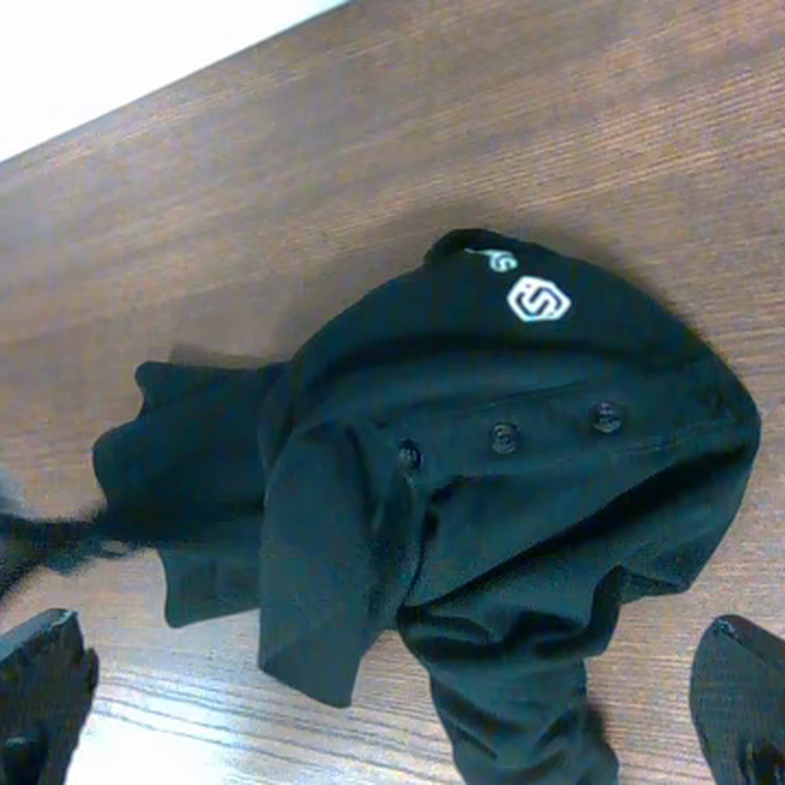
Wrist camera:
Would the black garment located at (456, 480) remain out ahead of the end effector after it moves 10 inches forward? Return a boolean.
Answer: False
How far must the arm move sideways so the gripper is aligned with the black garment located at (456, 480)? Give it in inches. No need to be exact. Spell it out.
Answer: One inch to the right
